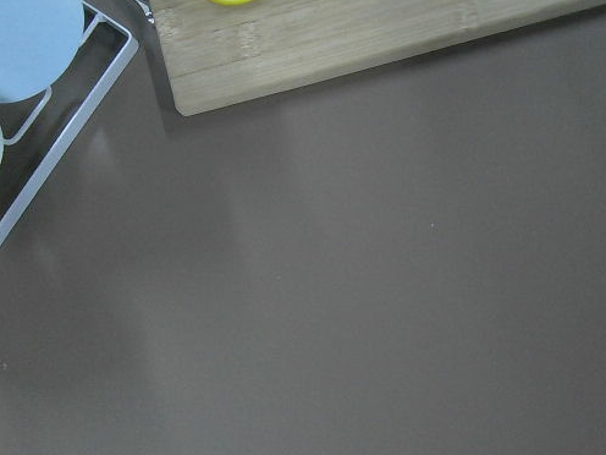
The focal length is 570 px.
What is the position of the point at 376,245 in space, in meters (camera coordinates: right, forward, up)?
(0.046, 0.352, -0.011)

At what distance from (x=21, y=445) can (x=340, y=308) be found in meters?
0.214

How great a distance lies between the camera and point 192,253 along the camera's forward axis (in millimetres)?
357

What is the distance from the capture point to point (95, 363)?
0.354 m

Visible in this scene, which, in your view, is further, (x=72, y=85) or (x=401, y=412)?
(x=72, y=85)

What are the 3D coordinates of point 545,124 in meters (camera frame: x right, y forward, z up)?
(0.152, 0.353, 0.065)

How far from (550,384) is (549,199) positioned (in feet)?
0.367

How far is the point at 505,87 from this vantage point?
1.169 ft

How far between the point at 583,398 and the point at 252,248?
22.0cm

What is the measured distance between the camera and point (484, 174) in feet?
1.157

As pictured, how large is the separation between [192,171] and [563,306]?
0.244 metres

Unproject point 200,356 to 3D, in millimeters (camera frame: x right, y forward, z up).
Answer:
(-63, 352, -79)

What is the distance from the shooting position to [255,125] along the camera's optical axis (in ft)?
1.189

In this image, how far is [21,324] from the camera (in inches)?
14.13

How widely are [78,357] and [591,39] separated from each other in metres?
0.379

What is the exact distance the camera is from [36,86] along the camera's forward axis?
0.275 m

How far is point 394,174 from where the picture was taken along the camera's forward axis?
0.355m

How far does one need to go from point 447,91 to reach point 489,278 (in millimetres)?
120

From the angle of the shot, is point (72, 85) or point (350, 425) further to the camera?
point (72, 85)

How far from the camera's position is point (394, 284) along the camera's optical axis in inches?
13.76
